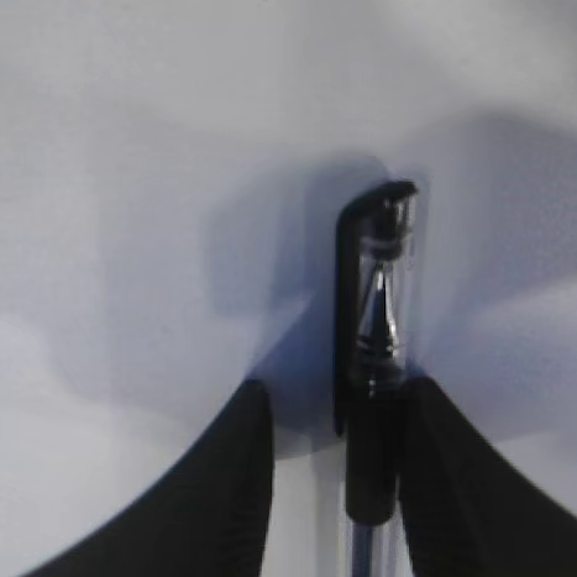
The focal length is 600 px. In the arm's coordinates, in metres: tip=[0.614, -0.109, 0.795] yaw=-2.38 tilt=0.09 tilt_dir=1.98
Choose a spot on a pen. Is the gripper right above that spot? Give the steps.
Pen: pixel (379, 308)
Going straight down, the gripper lands at: (332, 397)
Gap right in the picture ≈ 0.008 m
Gap up in the picture ≈ 0.024 m
Picture right, in the arm's axes = (cos(yaw), sin(yaw)) = (cos(-2.38), sin(-2.38)) = (-0.724, -0.690)
Picture up, in the arm's axes = (-sin(yaw), cos(yaw)) = (0.690, -0.724)
Move = gap right × picture right + gap up × picture up = 0.008 × (-0.724, -0.690) + 0.024 × (0.690, -0.724) = (0.011, -0.023) m
Goal = tip + move = (0.614, -0.109) + (0.011, -0.023) = (0.625, -0.132) m
Length of the move = √(0.011² + (-0.023)²) = 0.025 m
Lined up (within 0.02 m)? 0.025 ≥ 0.02, so no
